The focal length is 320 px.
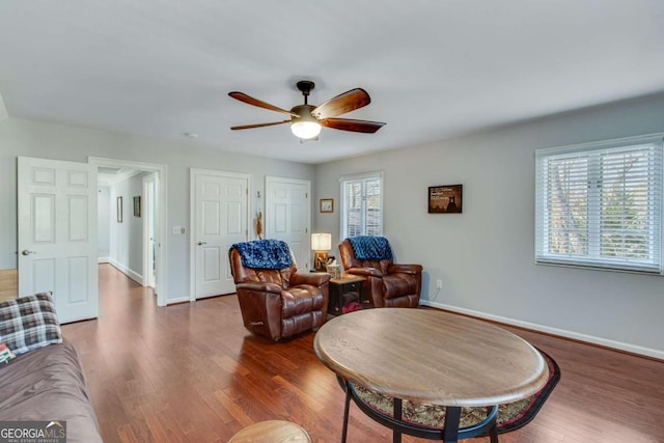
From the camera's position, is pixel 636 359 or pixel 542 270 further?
pixel 542 270

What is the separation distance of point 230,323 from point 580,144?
4228mm

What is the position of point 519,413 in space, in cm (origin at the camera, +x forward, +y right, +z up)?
(203, 119, -122)

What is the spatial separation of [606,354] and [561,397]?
117 cm

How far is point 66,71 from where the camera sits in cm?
236

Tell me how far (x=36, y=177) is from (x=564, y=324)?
5855mm

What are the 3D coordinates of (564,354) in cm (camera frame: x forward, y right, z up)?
(294, 215, -122)

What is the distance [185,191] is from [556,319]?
195 inches

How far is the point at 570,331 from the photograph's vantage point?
10.8 ft

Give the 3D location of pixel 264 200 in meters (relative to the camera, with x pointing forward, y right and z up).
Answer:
(5.57, -1.19, 0.36)

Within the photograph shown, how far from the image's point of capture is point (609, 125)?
304 centimetres

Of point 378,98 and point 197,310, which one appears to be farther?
point 197,310

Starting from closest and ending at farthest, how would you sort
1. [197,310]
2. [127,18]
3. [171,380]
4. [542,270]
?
[127,18], [171,380], [542,270], [197,310]

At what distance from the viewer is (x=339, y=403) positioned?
2156 mm

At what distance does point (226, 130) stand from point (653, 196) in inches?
172

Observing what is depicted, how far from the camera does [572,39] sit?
193cm

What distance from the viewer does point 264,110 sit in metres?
3.11

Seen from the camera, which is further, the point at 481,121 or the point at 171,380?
the point at 481,121

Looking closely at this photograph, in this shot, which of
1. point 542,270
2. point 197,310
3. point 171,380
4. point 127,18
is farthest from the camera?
point 197,310

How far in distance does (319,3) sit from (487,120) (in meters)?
2.56

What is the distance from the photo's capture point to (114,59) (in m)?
2.18

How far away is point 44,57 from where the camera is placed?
2.15m

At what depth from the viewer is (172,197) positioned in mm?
4590
